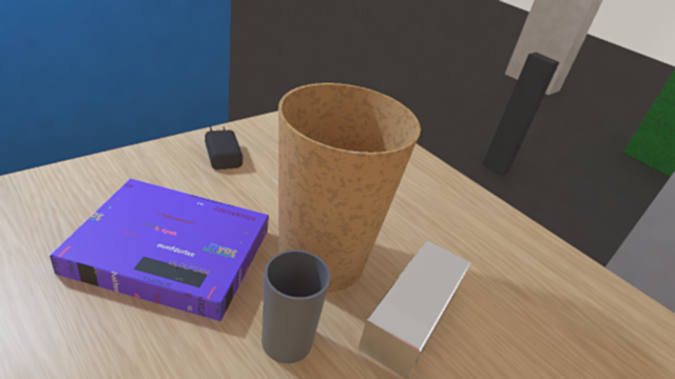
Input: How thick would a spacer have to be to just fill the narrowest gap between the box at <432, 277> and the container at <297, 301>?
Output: 28 mm.
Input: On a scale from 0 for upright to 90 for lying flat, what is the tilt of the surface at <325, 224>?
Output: 5 deg.
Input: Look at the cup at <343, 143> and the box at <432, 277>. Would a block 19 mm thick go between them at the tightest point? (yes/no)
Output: Yes.
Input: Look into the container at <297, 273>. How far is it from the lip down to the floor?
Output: 56 mm.
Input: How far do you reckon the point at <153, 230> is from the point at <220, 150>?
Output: 116 mm.
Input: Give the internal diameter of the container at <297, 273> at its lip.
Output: 34 mm.
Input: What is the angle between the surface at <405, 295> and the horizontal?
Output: 0 deg.
